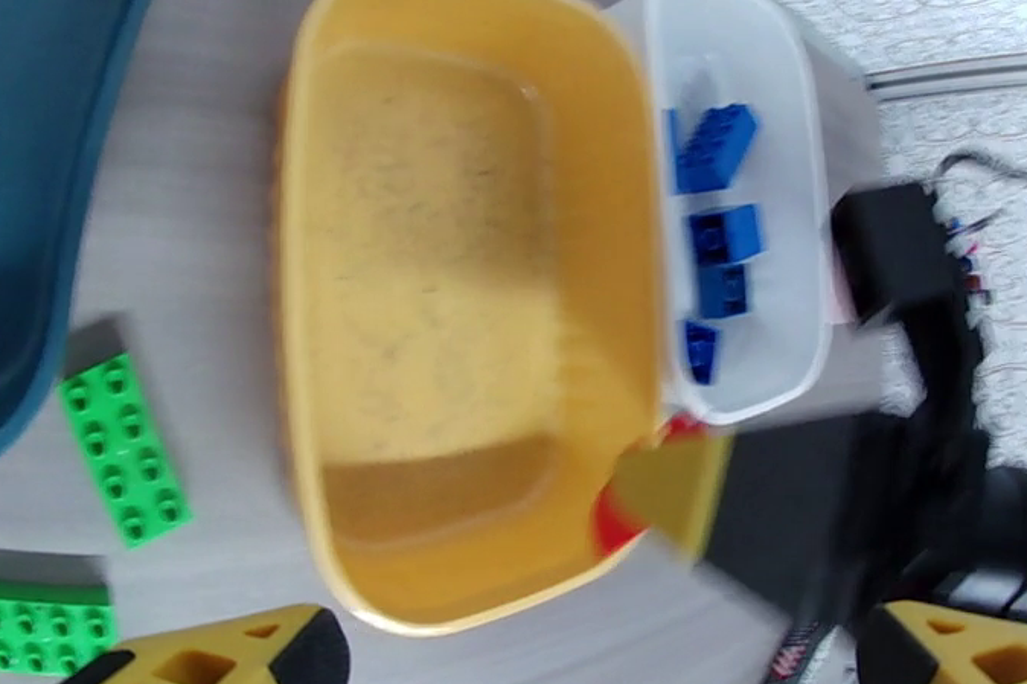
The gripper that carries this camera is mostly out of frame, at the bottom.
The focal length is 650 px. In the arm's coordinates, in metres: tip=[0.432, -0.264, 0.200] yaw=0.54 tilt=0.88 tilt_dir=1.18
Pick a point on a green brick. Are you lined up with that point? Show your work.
Green brick: at (133, 473)
Where the gripper would land if lowered vertically: (308, 510)
Error right in the picture ≈ -0.052 m
Error up in the picture ≈ 0.006 m
Picture right, in the arm's axes = (cos(yaw), sin(yaw)) = (cos(0.54), sin(0.54)) = (0.858, 0.514)
Picture up, in the arm's axes = (-sin(yaw), cos(yaw)) = (-0.514, 0.858)
Move = error right × picture right + error up × picture up = -0.052 × (0.858, 0.514) + 0.006 × (-0.514, 0.858) = (-0.048, -0.022) m
Goal = tip + move = (0.432, -0.264) + (-0.048, -0.022) = (0.384, -0.286) m
Distance to move = √((-0.048)² + (-0.022)²) = 0.053 m
Lined up (within 0.02 m)? 0.053 ≥ 0.02, so no
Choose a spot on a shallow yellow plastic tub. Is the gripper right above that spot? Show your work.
Shallow yellow plastic tub: at (467, 238)
Where the gripper would land if lowered vertically: (308, 510)
Error right in the picture ≈ 0.096 m
Error up in the picture ≈ 0.098 m
Picture right, in the arm's axes = (cos(yaw), sin(yaw)) = (cos(0.54), sin(0.54)) = (0.858, 0.514)
Picture up, in the arm's axes = (-sin(yaw), cos(yaw)) = (-0.514, 0.858)
Move = error right × picture right + error up × picture up = 0.096 × (0.858, 0.514) + 0.098 × (-0.514, 0.858) = (0.032, 0.133) m
Goal = tip + move = (0.432, -0.264) + (0.032, 0.133) = (0.464, -0.131) m
Distance to move = √(0.032² + 0.133²) = 0.137 m
Lined up (within 0.02 m)? 0.137 ≥ 0.02, so no
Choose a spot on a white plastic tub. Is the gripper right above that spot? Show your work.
White plastic tub: at (716, 46)
Where the gripper would land if lowered vertically: (308, 510)
Error right in the picture ≈ 0.267 m
Error up in the picture ≈ 0.249 m
Picture right, in the arm's axes = (cos(yaw), sin(yaw)) = (cos(0.54), sin(0.54)) = (0.858, 0.514)
Picture up, in the arm's axes = (-sin(yaw), cos(yaw)) = (-0.514, 0.858)
Move = error right × picture right + error up × picture up = 0.267 × (0.858, 0.514) + 0.249 × (-0.514, 0.858) = (0.101, 0.351) m
Goal = tip + move = (0.432, -0.264) + (0.101, 0.351) = (0.533, 0.087) m
Distance to move = √(0.101² + 0.351²) = 0.365 m
Lined up (within 0.02 m)? 0.365 ≥ 0.02, so no
